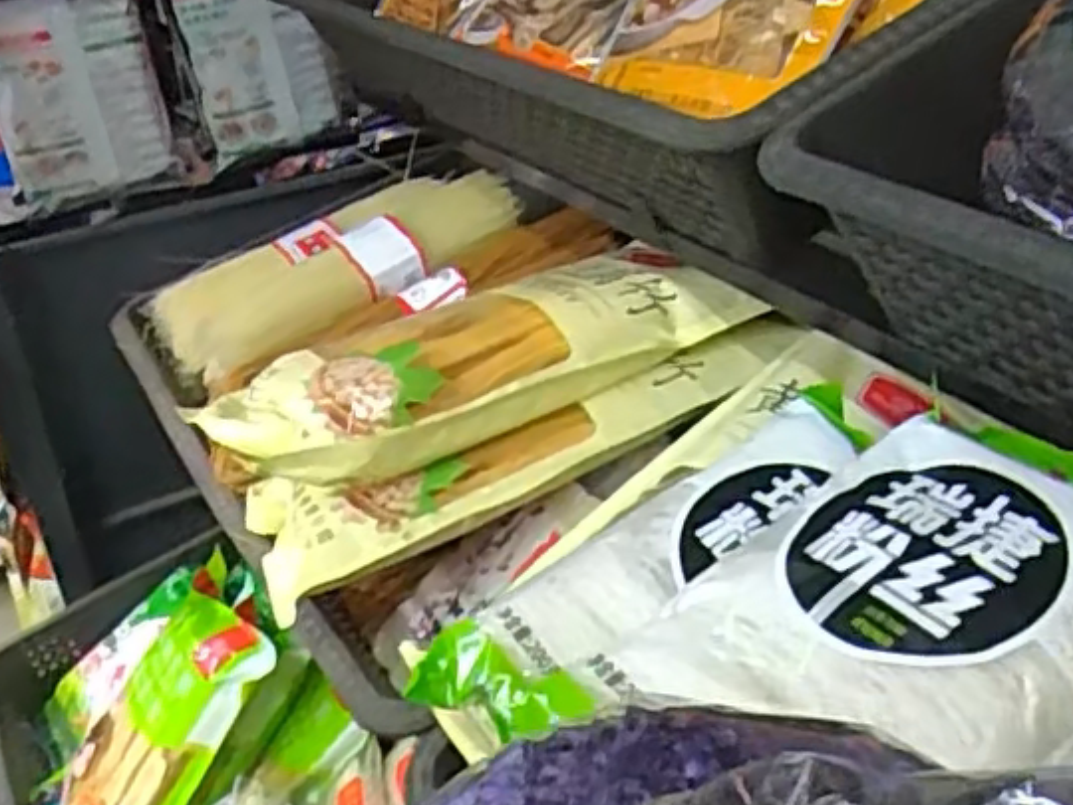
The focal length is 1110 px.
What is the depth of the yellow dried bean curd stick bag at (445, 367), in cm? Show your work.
Edge pixels: (227, 449), (737, 288)
Actual span ≈ 30.8 cm
Span in the image = √((737 - 227)² + (449 - 288)²) = 535 px
Depth = focal length × actual span / span in the image = 1110 × 30.8 / 535 = 63.9 cm
